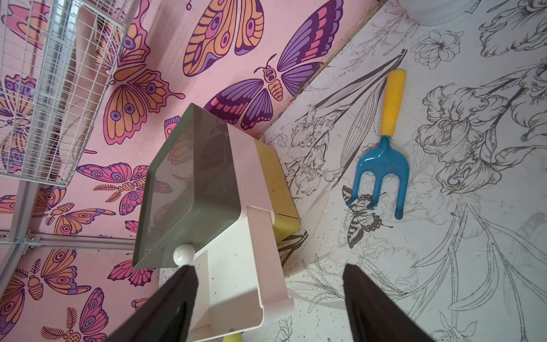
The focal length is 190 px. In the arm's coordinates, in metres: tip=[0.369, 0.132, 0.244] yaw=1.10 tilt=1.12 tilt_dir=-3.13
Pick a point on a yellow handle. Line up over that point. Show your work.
Yellow handle: at (397, 75)
Going straight down, the gripper lands at: (398, 274)
Offset right in the picture ≈ 0.072 m
Offset up in the picture ≈ 0.254 m
Picture right, in the arm's axes = (cos(yaw), sin(yaw)) = (cos(1.10), sin(1.10)) = (0.454, 0.891)
Picture up, in the arm's axes = (-sin(yaw), cos(yaw)) = (-0.891, 0.454)
Move = offset right · picture right + offset up · picture up = 0.072 · (0.454, 0.891) + 0.254 · (-0.891, 0.454) = (-0.194, 0.179) m
Target = tip + move = (0.369, 0.132) + (-0.194, 0.179) = (0.175, 0.311) m
Distance to move = √((-0.194)² + 0.179²) = 0.264 m
Lined up to begin with (within 0.02 m)? 0.264 ≥ 0.02, so no
